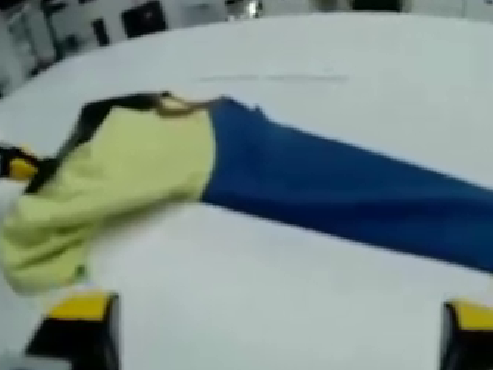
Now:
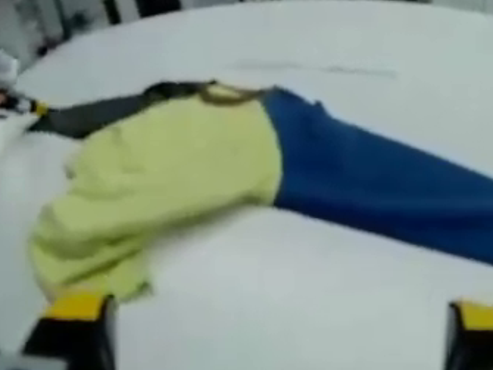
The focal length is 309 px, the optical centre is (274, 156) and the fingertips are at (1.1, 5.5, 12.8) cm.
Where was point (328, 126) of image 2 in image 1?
[266, 129]
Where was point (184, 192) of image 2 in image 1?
[123, 191]
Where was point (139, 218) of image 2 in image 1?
[79, 212]
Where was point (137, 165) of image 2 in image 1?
[88, 171]
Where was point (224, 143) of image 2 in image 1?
[168, 149]
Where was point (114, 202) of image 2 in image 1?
[65, 202]
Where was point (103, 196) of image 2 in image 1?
[57, 197]
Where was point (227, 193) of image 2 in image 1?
[161, 192]
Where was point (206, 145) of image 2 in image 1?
[152, 151]
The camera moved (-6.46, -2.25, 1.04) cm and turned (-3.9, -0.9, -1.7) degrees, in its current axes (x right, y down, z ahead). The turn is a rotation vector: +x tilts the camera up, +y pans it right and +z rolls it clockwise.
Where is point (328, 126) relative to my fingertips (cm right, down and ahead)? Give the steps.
Same point in image 1: (266, 129)
Lens distortion: small
Without the rotation = (266, 129) rotated by (3.9, 0.9, 1.7) degrees = (272, 108)
Shift in x = 272 - 328 = -56 px
Pixels from centre = 272 - 274 = -2 px
Depth = (focal length · move right - pixels from centre · move ahead) / shift = (309 · (-6.46) - (-2) · 1.04) / (-56) = (-1996.14 - (-2.08)) / (-56) = -1994.06 / (-56) = 35.6 cm
Right of the camera ≈ 6.4 cm
Down from the camera ≈ -3.5 cm
Offset = (right, down, depth) - fingertips = (6.4, -3.5, 35.6) - (1.1, 5.5, 12.8) = (5.3, -9.0, 22.8) cm
Between the fingers? no
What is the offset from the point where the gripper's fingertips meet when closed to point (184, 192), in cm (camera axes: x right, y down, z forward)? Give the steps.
Same point in image 1: (123, 191)
Lens distortion: too large to triangulate
Depth ≈ 28.7 cm
Right of the camera ≈ -8.6 cm
Down from the camera ≈ 3.5 cm
Offset = (right, down, depth) - fingertips = (-8.6, 3.5, 28.7) - (1.1, 5.5, 12.8) = (-9.7, -2.0, 15.9) cm
Between the fingers? no
